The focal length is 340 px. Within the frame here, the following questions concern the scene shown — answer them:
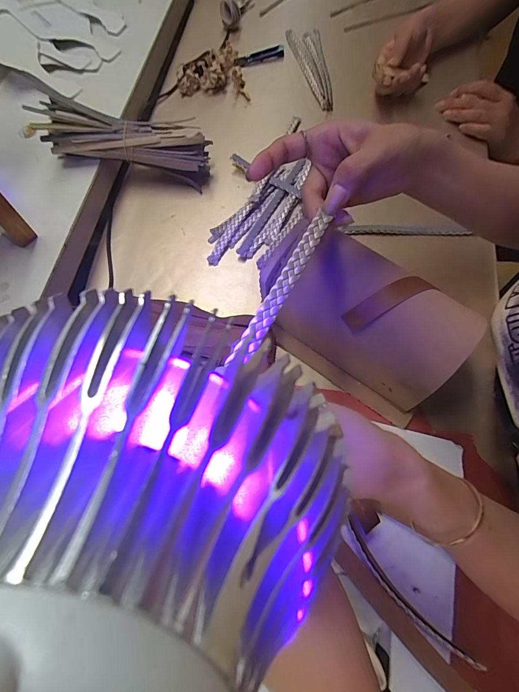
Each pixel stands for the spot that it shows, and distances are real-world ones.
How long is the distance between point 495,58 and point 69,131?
0.712m

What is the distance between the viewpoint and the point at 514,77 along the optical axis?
0.608m

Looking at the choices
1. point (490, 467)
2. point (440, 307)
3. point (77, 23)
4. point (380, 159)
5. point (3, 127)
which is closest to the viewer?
point (380, 159)

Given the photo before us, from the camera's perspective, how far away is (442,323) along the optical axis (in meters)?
0.305

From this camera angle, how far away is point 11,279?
419mm

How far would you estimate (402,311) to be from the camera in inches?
12.25

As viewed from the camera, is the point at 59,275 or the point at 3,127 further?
the point at 3,127

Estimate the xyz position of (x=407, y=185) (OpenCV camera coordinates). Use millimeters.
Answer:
(130, -141, 301)

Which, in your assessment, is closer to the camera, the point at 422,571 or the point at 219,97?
the point at 422,571

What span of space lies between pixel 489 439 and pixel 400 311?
0.191 m

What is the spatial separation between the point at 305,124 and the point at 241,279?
0.294m

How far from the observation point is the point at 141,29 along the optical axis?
609mm

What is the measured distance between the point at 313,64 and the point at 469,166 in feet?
1.395

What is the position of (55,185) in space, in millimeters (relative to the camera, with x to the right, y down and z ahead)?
(-282, -222, 473)

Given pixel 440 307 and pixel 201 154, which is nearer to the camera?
pixel 440 307

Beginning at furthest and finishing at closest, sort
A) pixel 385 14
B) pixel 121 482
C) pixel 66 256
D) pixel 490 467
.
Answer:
pixel 385 14
pixel 66 256
pixel 490 467
pixel 121 482

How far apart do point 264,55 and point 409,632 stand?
2.696 ft

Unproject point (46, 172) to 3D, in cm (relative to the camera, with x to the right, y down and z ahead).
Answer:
(-29.8, -24.3, 48.1)

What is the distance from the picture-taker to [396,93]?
536 millimetres

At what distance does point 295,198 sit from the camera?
0.480 m

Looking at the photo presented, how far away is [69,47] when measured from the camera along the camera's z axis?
21.65 inches

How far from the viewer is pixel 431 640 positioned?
312 mm

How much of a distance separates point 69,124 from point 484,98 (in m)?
0.586
